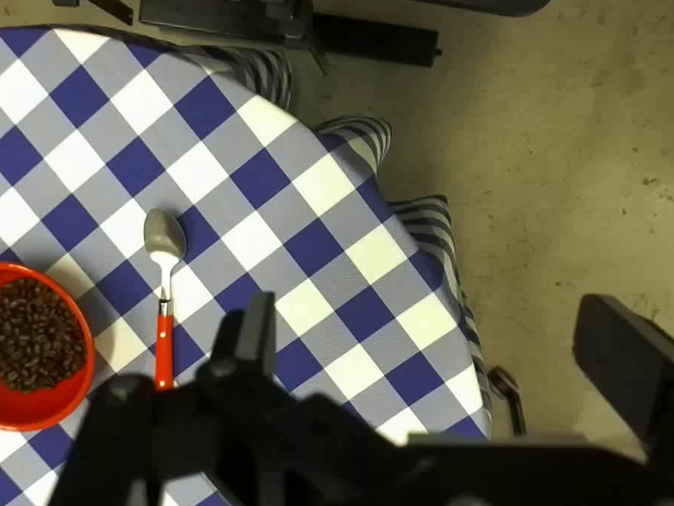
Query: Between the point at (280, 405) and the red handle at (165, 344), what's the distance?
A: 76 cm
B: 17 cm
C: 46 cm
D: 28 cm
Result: C: 46 cm
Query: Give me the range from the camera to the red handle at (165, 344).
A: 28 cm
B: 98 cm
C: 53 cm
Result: C: 53 cm
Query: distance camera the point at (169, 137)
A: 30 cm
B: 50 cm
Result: B: 50 cm
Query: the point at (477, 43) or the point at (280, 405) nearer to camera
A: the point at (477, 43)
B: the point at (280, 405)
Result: B: the point at (280, 405)
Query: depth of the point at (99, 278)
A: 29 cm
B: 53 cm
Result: B: 53 cm
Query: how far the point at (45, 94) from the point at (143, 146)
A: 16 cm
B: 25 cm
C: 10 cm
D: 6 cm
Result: C: 10 cm
